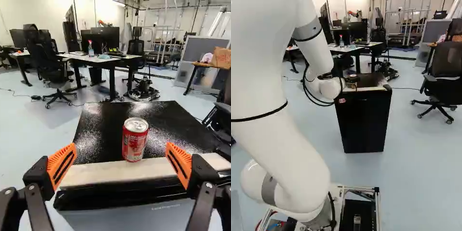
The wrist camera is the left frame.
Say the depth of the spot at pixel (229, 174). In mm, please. 253 mm
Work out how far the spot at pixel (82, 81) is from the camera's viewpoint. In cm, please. 345.7 cm
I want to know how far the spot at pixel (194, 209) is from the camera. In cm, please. 8.0 cm
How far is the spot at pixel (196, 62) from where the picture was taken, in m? 2.509 m
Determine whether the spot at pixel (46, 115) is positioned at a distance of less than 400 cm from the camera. yes
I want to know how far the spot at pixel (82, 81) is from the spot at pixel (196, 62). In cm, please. 293.8 cm
